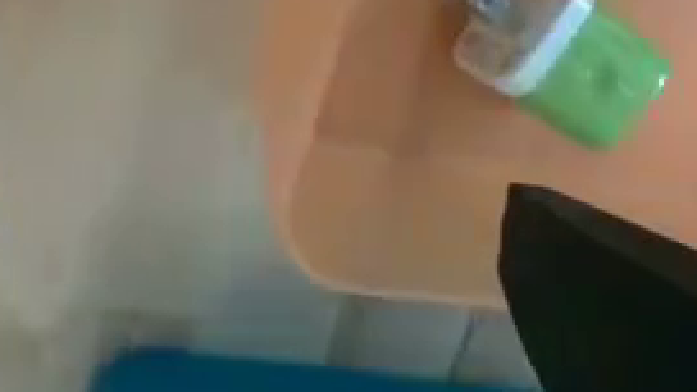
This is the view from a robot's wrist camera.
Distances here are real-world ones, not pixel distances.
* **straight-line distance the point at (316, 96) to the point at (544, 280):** 0.148 m.
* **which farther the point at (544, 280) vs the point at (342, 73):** The point at (342, 73).
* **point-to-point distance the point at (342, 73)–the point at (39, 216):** 0.097 m.
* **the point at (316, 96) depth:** 0.245 m.
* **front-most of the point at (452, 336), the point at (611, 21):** The point at (611, 21).
